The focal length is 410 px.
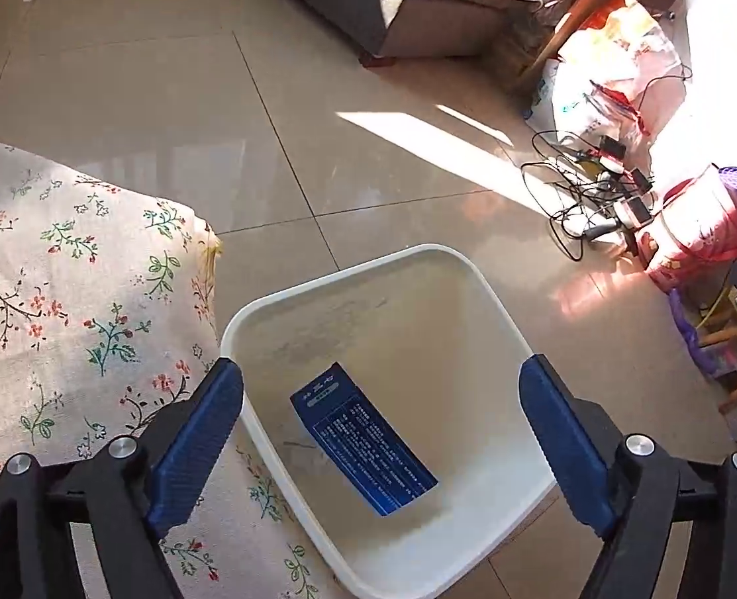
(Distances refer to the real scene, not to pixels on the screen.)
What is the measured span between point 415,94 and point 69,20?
942 mm

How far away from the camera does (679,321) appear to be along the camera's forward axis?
90.9 cm

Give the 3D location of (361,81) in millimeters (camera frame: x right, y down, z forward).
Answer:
(-19, -511, 867)

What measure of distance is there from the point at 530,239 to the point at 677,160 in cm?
73.3

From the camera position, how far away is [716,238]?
0.76 metres

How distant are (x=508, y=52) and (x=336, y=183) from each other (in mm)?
878

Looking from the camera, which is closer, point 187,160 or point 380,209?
point 187,160

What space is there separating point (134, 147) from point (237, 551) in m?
0.63

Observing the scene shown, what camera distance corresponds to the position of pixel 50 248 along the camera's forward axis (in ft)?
0.68

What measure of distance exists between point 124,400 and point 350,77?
2.912ft

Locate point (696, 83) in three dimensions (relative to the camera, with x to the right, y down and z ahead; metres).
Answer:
(1.021, -0.640, 0.822)

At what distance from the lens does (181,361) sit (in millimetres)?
208

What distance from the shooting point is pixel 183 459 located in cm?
7.4

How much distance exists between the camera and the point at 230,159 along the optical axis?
624 mm

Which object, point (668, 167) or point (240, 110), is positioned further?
point (668, 167)

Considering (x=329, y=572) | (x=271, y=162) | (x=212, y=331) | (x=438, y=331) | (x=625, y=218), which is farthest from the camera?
(x=625, y=218)

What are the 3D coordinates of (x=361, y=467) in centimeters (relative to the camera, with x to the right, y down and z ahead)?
(-0.6, 12.8, 29.2)

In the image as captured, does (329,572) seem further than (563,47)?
No

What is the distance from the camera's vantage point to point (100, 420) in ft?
0.57

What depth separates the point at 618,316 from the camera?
81.9cm

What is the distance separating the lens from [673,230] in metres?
0.87

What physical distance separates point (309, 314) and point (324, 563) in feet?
0.56

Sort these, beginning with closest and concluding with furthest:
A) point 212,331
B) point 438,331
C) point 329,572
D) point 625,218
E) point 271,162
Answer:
point 329,572 < point 212,331 < point 438,331 < point 271,162 < point 625,218
